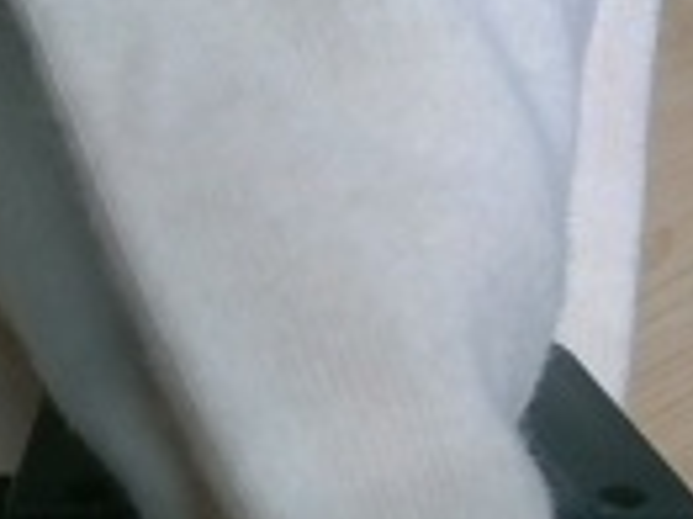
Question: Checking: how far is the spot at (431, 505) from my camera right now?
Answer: 0.065 m.

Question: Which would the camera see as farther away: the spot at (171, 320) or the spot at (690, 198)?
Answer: The spot at (690, 198).

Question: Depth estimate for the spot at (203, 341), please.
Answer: 0.065 m.

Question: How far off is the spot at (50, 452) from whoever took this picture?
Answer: 0.079 m.

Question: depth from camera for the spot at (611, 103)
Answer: 0.114 m.

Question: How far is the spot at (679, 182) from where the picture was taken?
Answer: 0.389 m.

